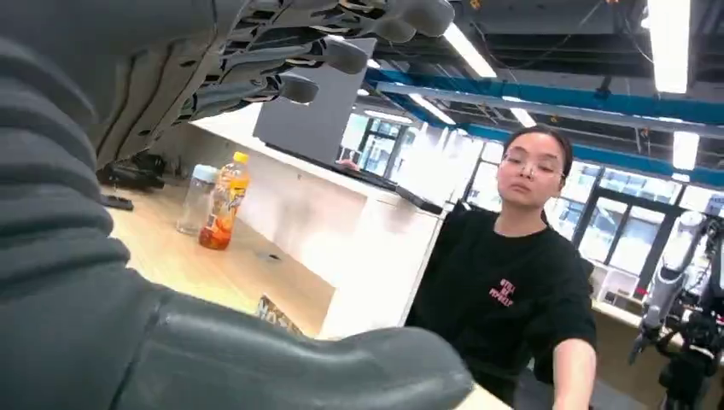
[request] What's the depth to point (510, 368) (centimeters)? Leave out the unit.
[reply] 96.1
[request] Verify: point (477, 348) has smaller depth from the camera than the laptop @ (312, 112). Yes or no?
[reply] no
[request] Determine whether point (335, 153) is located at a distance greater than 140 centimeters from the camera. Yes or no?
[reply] no
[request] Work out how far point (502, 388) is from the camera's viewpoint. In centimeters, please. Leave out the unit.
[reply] 96.5
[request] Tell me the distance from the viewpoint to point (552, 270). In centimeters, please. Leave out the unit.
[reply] 92.4
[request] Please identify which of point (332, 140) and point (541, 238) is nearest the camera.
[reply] point (332, 140)
